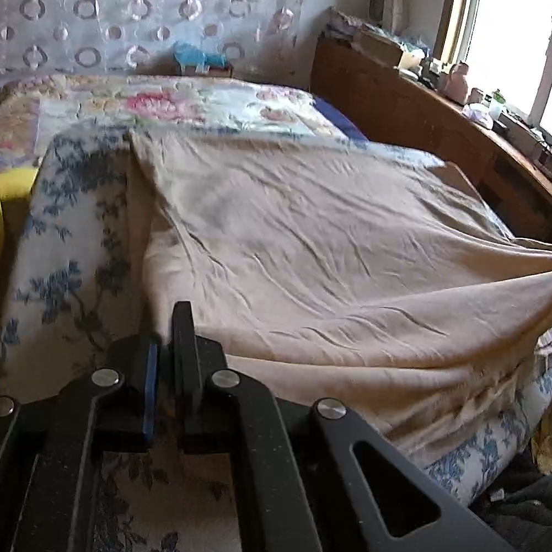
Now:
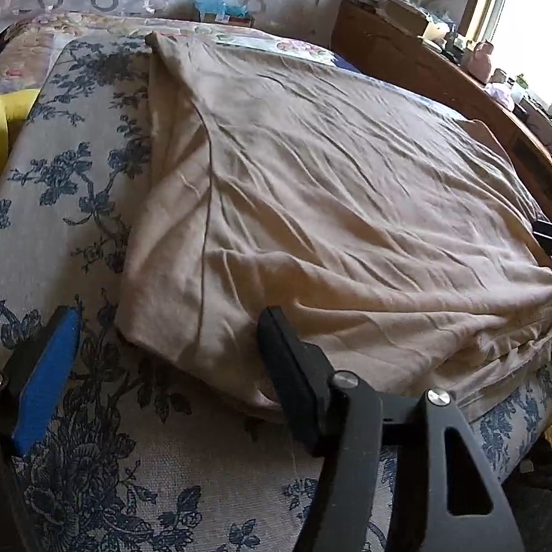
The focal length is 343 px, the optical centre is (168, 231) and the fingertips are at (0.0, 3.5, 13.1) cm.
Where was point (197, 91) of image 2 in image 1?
[170, 198]
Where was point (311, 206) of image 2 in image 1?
[271, 312]
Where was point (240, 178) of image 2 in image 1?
[208, 294]
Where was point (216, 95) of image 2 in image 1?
[187, 200]
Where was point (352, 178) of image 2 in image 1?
[309, 271]
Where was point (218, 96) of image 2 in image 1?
[188, 201]
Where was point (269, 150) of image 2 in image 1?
[233, 258]
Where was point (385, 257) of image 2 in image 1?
[340, 341]
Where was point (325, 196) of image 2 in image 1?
[283, 299]
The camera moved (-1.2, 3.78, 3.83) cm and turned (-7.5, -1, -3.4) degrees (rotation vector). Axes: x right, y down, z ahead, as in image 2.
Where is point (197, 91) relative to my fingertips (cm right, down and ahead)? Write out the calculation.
In image 1: (170, 198)
Lens distortion: too large to triangulate
Depth ≈ 22.0 cm
Right of the camera ≈ 2.0 cm
Down from the camera ≈ -9.6 cm
Offset = (right, down, depth) − fingertips = (2.0, -9.6, 22.0) − (0.0, 3.5, 13.1) = (2.0, -13.1, 8.9) cm
Would the fingertips close on that exact spot? no
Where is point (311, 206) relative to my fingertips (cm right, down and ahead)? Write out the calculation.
In image 1: (271, 312)
Lens distortion: too large to triangulate
Depth ≈ 16.5 cm
Right of the camera ≈ 7.4 cm
Down from the camera ≈ -1.3 cm
Offset = (right, down, depth) − fingertips = (7.4, -1.3, 16.5) − (0.0, 3.5, 13.1) = (7.4, -4.8, 3.4) cm
Would the fingertips close on that exact spot? no
